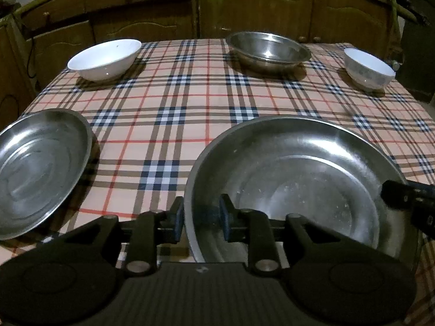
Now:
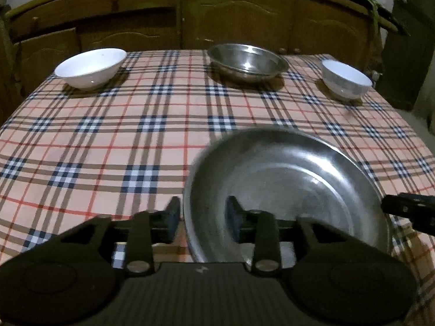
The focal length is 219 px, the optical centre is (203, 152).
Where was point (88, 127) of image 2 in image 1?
[104, 120]
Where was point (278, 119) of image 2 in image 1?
[302, 110]
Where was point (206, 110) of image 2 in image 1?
[227, 101]
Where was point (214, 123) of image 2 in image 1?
[236, 114]
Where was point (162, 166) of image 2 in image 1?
[182, 160]
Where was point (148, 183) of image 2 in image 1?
[168, 179]
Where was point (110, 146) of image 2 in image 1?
[127, 140]
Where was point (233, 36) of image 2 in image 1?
[252, 24]
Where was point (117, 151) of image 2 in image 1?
[134, 145]
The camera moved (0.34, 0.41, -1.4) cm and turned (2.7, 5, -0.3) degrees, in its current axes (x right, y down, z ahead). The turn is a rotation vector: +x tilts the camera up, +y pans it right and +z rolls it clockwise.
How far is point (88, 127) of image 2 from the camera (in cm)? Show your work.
Match in image 1: (104, 120)
Lens distortion: too large to triangulate
Depth by eye ~ 28.6 cm
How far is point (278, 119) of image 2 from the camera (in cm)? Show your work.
Match in image 1: (302, 110)
Lens distortion: too large to triangulate
Depth by eye ~ 31.8 cm
